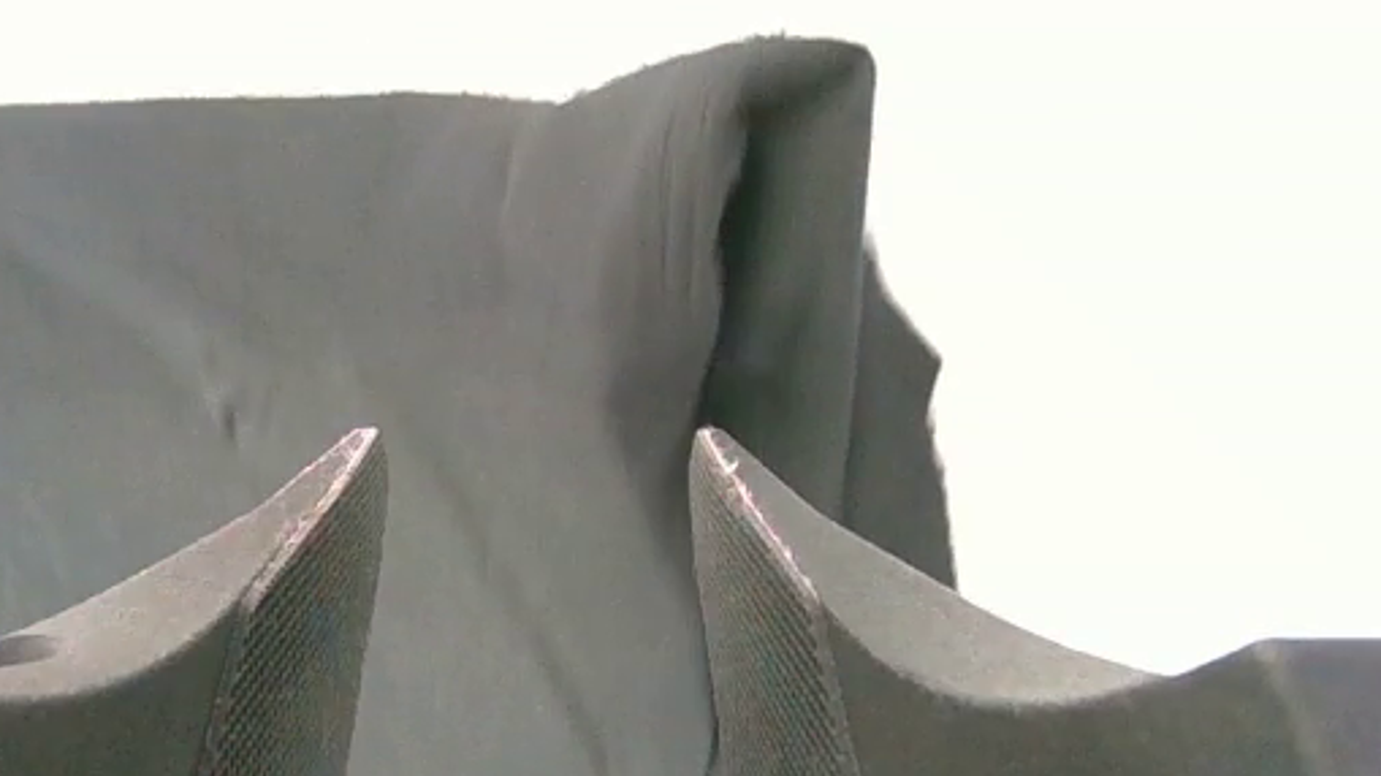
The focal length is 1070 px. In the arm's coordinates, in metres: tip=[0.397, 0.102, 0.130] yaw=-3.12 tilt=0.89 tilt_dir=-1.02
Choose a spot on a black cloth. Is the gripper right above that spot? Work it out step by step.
Black cloth: at (47, 337)
Where the gripper would land: (786, 352)
Offset right in the picture ≈ -0.298 m
Offset up in the picture ≈ -0.025 m
Picture right, in the arm's axes = (cos(yaw), sin(yaw)) = (cos(-3.12), sin(-3.12)) = (-1.000, -0.022)
Picture up, in the arm's axes = (-sin(yaw), cos(yaw)) = (0.022, -1.000)
Move = offset right * picture right + offset up * picture up = -0.298 * (-1.000, -0.022) + (-0.025) * (0.022, -1.000) = (0.297, 0.032) m
Goal = tip + move = (0.397, 0.102) + (0.297, 0.032) = (0.694, 0.134) m
Length of the move = sqrt(0.297^2 + 0.032^2) = 0.299 m
Lined up (within 0.02 m)? 0.299 >= 0.02, so no
